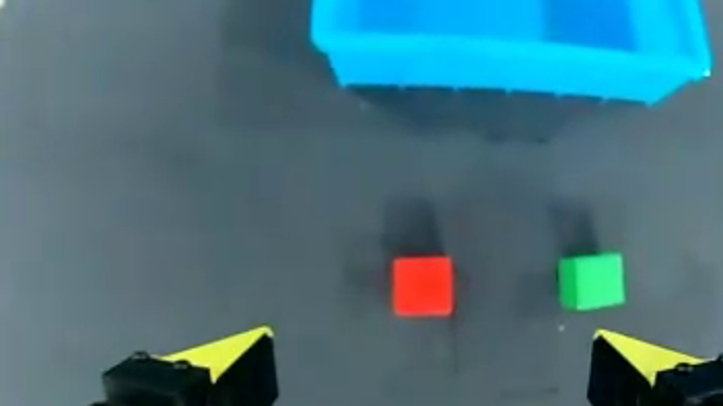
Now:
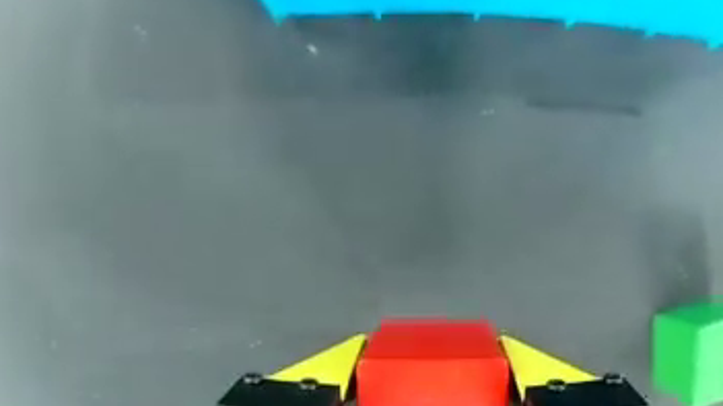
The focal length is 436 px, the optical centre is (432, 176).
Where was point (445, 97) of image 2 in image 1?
[437, 134]
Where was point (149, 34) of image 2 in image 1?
[257, 86]
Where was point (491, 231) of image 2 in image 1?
[460, 207]
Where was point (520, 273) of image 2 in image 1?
[476, 230]
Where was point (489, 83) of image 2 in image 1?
[461, 126]
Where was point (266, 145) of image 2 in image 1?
[338, 157]
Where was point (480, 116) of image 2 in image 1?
[456, 144]
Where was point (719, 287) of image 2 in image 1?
[605, 248]
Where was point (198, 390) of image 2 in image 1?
[286, 301]
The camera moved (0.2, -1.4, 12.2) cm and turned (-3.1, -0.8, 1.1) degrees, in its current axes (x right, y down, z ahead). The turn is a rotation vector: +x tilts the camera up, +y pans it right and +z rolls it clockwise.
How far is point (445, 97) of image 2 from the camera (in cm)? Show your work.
In image 1: (437, 134)
Lens distortion: small
Without the rotation = (437, 134) rotated by (3.1, 0.8, -1.1) degrees = (442, 110)
Shift in y = 110 - 97 = 13 px
Pixels from centre = 110 - 176 = -66 px
Depth = (focal length * move down - pixels from centre * move ahead) / shift = (436 * (-1.4) - (-66) * 12.2) / 13 = (-610.4 - (-805.2)) / 13 = 194.8 / 13 = 15.0 cm
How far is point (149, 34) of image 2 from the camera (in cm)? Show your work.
In image 1: (257, 86)
Lens distortion: too large to triangulate
Depth by eye ≈ 14.1 cm
